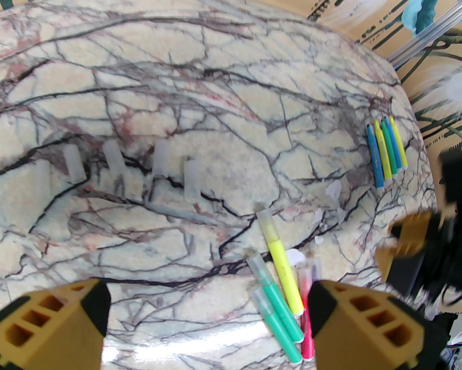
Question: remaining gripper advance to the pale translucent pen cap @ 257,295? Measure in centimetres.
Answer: 7.9 cm

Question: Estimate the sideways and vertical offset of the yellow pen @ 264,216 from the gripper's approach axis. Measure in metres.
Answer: Right by 0.067 m and down by 0.065 m

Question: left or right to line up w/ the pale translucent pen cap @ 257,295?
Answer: Right

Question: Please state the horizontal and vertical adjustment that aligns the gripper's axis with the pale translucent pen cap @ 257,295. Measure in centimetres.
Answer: Right by 5.7 cm and down by 12.4 cm

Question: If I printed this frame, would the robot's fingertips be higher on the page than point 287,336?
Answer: Yes

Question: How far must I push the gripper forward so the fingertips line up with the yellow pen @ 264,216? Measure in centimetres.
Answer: 13.6 cm

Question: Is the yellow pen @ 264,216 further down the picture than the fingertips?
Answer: No

